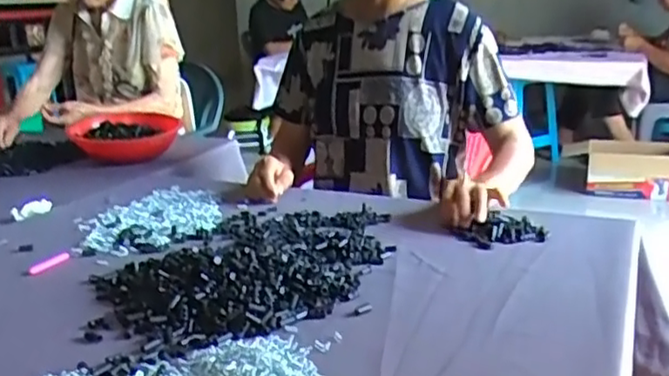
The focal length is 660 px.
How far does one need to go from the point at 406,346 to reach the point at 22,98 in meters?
1.52

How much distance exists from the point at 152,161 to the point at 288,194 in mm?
387

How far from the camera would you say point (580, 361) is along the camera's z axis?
0.64m

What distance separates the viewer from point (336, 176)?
1224 mm

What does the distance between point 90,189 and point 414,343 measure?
2.508 feet

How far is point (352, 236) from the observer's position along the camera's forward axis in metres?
0.92

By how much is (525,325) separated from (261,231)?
0.41m

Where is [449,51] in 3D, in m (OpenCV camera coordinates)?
(0.190, -0.224, 1.091)

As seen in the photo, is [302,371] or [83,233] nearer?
[302,371]

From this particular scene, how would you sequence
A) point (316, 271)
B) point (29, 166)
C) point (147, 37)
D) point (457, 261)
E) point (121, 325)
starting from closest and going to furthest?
1. point (121, 325)
2. point (316, 271)
3. point (457, 261)
4. point (29, 166)
5. point (147, 37)

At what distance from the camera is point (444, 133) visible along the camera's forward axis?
3.831 ft

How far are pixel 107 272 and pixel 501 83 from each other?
706mm

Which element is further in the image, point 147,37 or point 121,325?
point 147,37

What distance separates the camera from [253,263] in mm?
744

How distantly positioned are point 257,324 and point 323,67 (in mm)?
610

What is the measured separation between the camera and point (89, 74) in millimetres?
1727

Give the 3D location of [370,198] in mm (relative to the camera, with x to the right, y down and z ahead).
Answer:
(59, 18, 1083)

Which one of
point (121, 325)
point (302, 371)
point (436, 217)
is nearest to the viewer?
point (302, 371)

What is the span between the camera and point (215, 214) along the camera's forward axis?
40.56 inches

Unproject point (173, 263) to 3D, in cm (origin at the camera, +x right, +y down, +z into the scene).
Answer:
(-18.5, 8.7, 76.7)

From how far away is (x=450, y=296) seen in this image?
74.0cm

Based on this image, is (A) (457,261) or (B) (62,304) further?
(A) (457,261)

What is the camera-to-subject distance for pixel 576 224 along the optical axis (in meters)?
0.96
